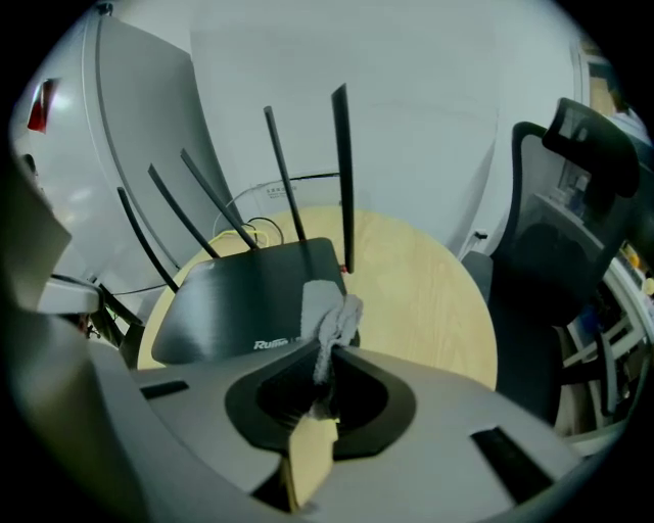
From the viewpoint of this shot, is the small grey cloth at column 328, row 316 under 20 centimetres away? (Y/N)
Y
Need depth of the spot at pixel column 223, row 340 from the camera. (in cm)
About 12.6 centimetres.
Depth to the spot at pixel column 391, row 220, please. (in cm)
The depth is 34.1 centimetres.
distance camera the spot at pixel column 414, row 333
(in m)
I'd say 0.152 metres.
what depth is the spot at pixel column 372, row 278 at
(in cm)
It's roughly 22.2 centimetres from the lens.
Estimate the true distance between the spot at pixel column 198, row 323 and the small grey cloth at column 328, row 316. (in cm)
It's about 15.4 centimetres.
